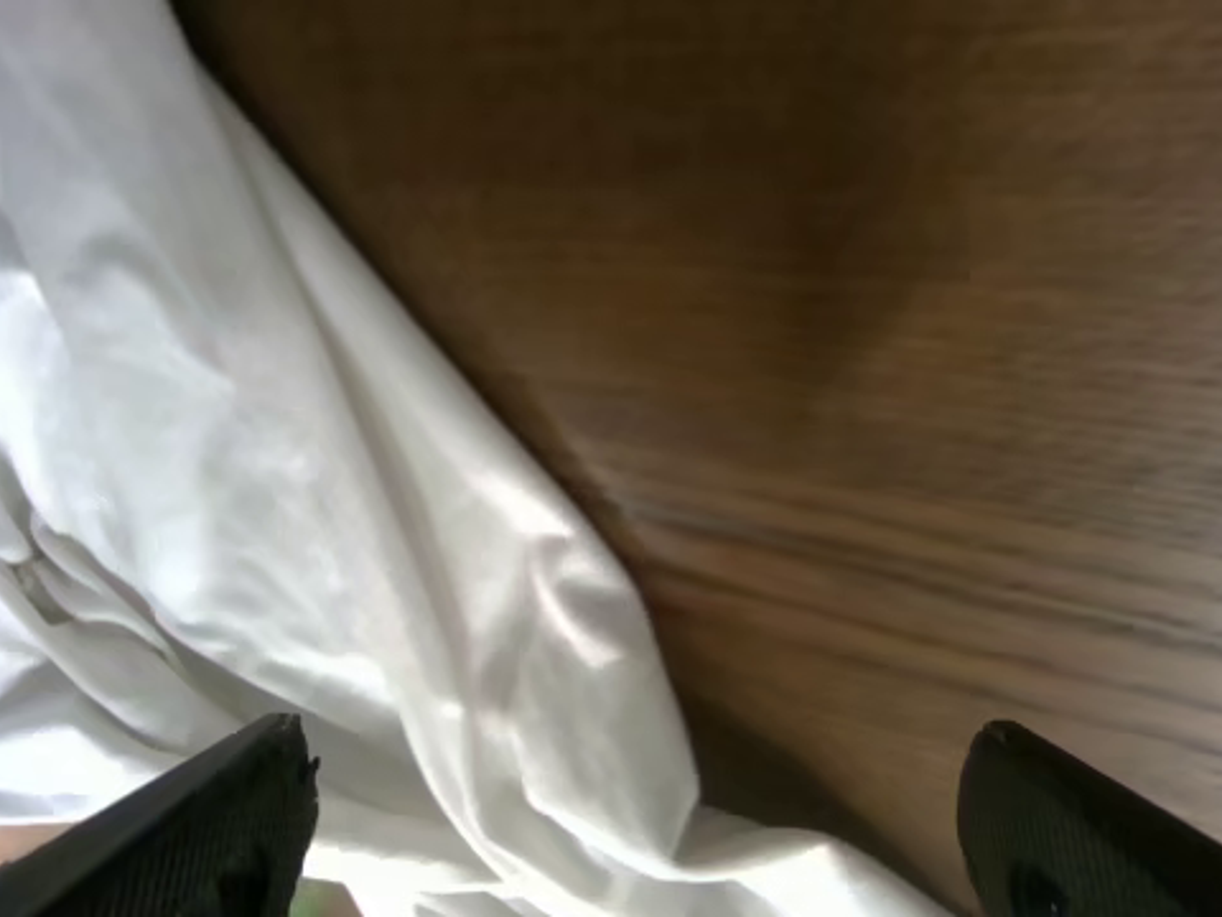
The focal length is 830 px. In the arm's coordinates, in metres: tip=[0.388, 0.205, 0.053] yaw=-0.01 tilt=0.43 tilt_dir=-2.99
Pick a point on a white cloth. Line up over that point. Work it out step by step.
White cloth: pixel (199, 520)
Spot straight below the gripper: (785, 503)
Offset right in the image ≈ -0.154 m
Offset up in the image ≈ -0.044 m
Image right, in the arm's axes = (cos(yaw), sin(yaw)) = (cos(-0.01), sin(-0.01)) = (1.000, -0.010)
Image up, in the arm's axes = (-sin(yaw), cos(yaw)) = (0.010, 1.000)
Move = offset right × image right + offset up × image up = -0.154 × (1.000, -0.010) + (-0.044) × (0.010, 1.000) = (-0.154, -0.042) m
Goal = tip + move = (0.388, 0.205) + (-0.154, -0.042) = (0.234, 0.163) m
Length of the move = √((-0.154)² + (-0.042)²) = 0.160 m
Already lined up (within 0.02 m)? 0.160 ≥ 0.02, so no
